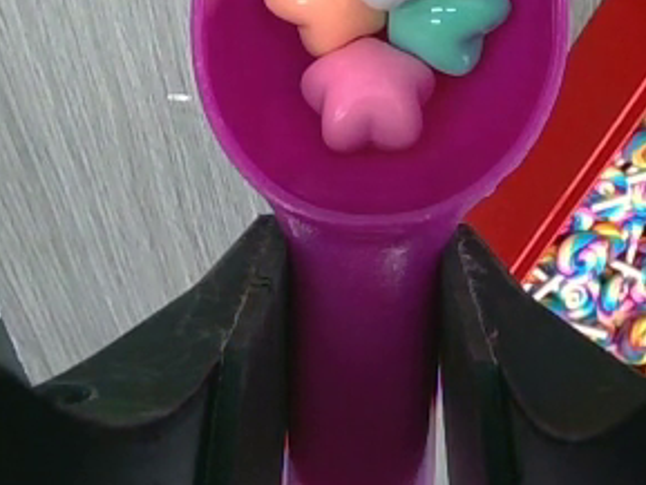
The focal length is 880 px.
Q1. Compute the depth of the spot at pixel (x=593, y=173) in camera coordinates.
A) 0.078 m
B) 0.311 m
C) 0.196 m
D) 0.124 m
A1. B

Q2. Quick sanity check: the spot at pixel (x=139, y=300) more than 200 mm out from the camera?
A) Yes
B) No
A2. A

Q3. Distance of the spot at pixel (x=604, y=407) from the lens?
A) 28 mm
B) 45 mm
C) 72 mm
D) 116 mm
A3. C

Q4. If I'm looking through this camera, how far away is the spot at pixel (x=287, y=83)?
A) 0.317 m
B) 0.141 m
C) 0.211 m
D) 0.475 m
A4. B

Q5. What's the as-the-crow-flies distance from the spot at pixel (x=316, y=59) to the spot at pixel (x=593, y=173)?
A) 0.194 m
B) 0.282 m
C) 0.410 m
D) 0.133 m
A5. A

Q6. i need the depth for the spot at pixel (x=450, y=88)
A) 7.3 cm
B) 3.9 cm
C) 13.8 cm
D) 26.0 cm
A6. C

